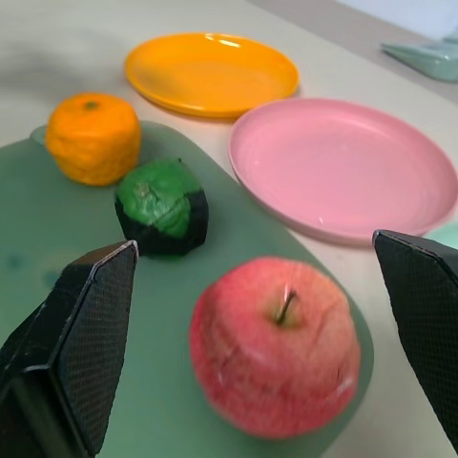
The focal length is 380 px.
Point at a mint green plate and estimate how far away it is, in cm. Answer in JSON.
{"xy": [10, 219], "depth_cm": 26.4}
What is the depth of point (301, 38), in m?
0.569
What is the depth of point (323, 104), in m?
0.394
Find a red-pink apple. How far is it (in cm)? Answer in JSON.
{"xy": [275, 348], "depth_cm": 14.1}
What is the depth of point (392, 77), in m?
0.491
